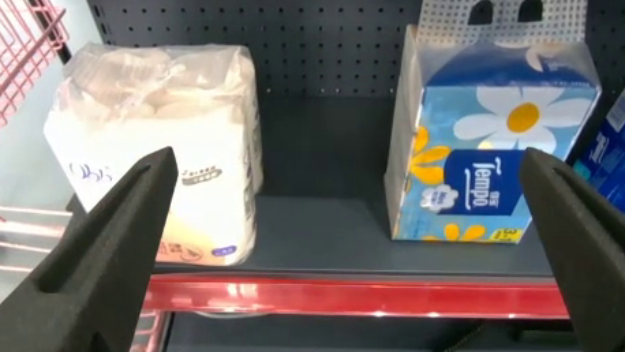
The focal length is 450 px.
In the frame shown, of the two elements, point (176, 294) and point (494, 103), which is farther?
point (176, 294)

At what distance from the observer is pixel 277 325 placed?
822mm

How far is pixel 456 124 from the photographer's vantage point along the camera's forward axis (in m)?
0.36

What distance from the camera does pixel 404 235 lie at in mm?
467

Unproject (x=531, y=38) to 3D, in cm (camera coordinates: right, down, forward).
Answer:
(17.4, -10.9, 35.6)

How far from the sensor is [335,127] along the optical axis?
1.954 ft

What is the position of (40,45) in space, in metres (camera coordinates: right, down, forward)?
(-0.316, -0.152, 0.519)

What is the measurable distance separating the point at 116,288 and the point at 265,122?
0.52 meters

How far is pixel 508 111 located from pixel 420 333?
0.57 meters

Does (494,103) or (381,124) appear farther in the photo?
(381,124)

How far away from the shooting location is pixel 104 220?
3.78 inches

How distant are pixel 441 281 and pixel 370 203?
11.6cm

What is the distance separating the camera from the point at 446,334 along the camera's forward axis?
0.80m

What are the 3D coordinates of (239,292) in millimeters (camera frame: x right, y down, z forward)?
(-73, 118, 454)

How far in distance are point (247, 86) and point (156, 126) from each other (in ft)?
0.30

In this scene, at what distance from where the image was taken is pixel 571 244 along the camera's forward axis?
102 millimetres

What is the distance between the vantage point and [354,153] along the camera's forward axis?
56.6 cm

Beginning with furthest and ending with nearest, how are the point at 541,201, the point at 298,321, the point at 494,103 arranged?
the point at 298,321, the point at 494,103, the point at 541,201

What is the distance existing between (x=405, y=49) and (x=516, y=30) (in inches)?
3.58

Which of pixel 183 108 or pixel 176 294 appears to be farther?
pixel 176 294

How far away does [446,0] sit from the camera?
1.099 feet

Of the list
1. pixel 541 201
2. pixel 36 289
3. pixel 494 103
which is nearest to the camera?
pixel 36 289

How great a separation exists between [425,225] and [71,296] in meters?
0.41
